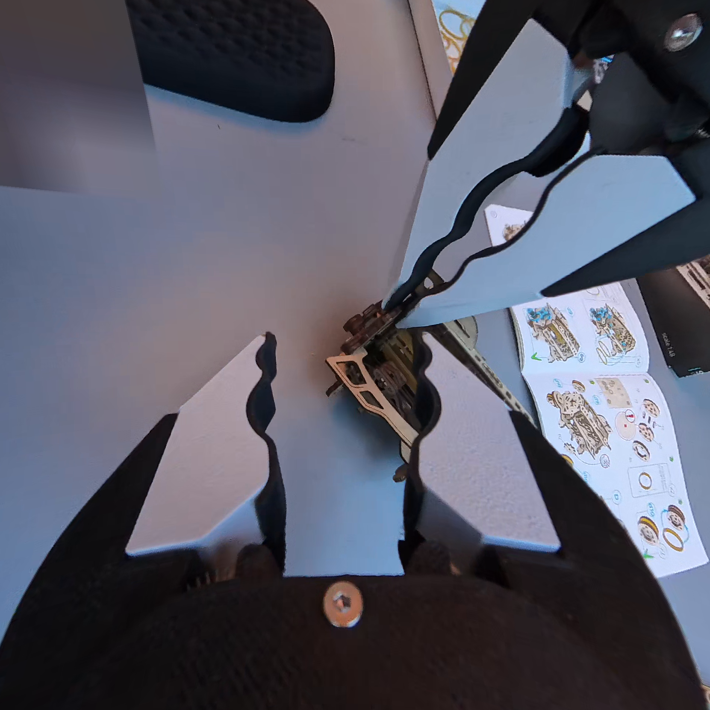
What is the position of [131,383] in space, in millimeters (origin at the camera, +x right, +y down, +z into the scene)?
(-116, 15, 174)

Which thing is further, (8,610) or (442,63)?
(442,63)

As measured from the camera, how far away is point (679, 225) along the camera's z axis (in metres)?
0.09

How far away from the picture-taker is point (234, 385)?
10.1cm

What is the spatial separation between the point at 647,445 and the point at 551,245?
0.27 m

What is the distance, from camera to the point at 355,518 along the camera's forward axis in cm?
19.1

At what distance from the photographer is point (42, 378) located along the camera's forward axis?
162mm

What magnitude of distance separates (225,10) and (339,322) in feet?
0.78

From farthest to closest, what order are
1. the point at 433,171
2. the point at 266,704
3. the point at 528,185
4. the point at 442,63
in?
the point at 528,185 → the point at 442,63 → the point at 433,171 → the point at 266,704

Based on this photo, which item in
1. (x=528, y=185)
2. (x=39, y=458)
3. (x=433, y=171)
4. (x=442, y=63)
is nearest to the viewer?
(x=433, y=171)

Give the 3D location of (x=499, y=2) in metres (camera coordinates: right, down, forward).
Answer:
(0.038, -0.095, 0.096)

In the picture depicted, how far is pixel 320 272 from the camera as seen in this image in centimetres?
23.2

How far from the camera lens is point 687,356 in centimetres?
31.2

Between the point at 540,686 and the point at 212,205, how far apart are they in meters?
0.25

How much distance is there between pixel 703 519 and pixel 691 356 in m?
0.14

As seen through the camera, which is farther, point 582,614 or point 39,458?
point 39,458

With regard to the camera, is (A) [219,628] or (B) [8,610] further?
(B) [8,610]

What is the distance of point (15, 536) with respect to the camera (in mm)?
142

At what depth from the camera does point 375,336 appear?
169mm

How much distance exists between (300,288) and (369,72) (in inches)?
9.02

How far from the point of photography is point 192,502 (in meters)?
0.07

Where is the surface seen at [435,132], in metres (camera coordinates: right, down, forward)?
(0.026, -0.073, 0.116)

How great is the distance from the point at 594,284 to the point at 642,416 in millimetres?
253
